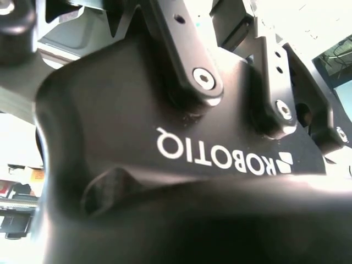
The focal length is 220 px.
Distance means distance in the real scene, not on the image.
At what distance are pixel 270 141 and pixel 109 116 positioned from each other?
0.068 m

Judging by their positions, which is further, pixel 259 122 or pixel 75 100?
pixel 259 122

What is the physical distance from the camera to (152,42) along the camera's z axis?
0.283 feet

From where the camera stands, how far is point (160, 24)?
0.273 ft

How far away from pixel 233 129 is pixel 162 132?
3.2cm

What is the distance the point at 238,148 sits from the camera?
0.084m

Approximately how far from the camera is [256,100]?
97 mm

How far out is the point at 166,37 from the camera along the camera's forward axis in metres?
0.081

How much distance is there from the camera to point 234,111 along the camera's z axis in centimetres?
9.2

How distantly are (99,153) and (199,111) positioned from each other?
37mm

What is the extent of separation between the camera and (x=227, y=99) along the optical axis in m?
0.092

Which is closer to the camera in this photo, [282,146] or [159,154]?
[159,154]

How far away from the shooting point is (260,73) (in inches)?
4.13

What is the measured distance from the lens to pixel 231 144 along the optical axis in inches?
3.29

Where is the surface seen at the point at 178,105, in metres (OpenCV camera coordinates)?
(0.001, -0.009, 0.078)

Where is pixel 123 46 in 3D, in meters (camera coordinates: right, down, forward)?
(-0.019, -0.031, 0.081)

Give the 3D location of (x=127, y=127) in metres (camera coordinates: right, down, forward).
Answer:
(-0.015, -0.001, 0.067)

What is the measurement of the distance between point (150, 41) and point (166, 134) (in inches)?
1.57

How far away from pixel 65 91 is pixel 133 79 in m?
0.022

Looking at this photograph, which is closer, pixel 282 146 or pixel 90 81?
pixel 90 81

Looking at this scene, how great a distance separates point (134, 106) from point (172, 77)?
0.058 ft
